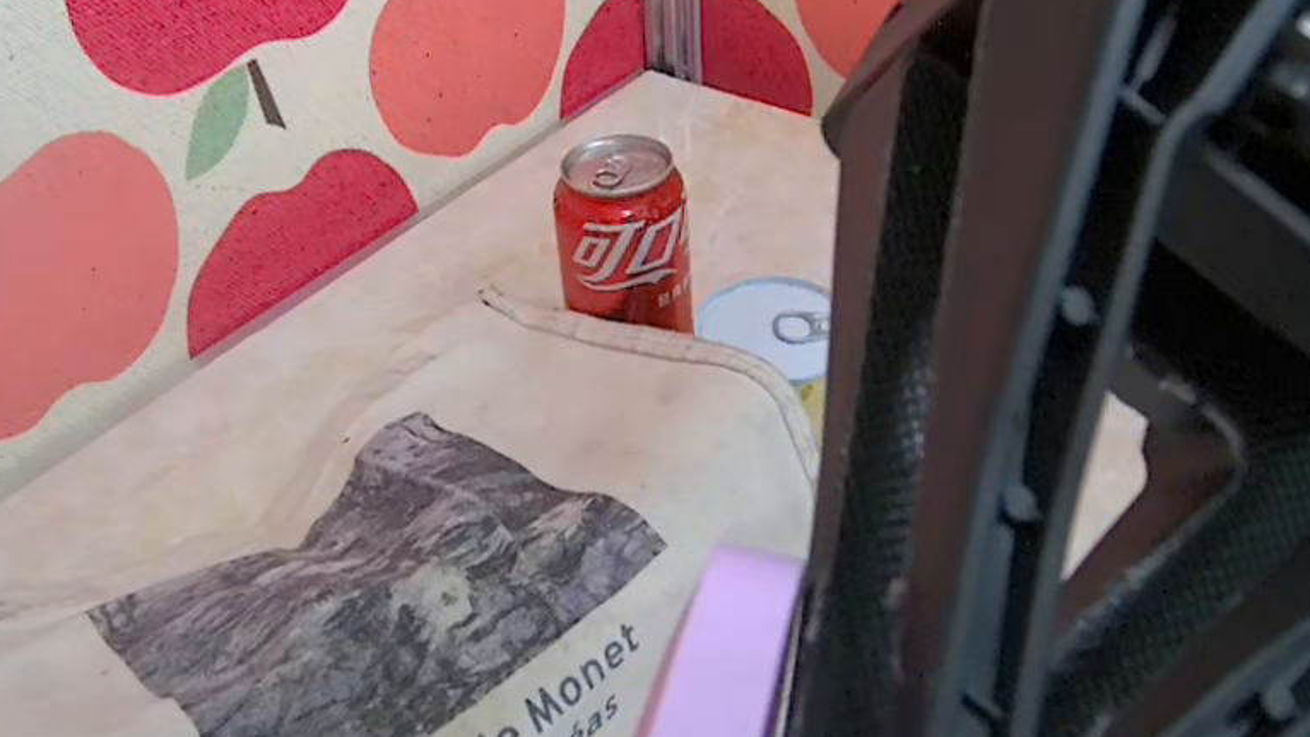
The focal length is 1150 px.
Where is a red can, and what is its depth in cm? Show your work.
Position in the image: (616, 190)
Edge pixels: (614, 135), (628, 321)
Size in pixels = √((628 - 614)² + (321 - 135)²) = 187 px
True size ≈ 8.4 cm
Depth = focal length × true size / size in pixels = 1150 × 8.4 / 187 = 51.7 cm
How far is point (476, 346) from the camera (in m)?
0.574
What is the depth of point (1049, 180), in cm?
9.1
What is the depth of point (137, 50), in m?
0.617
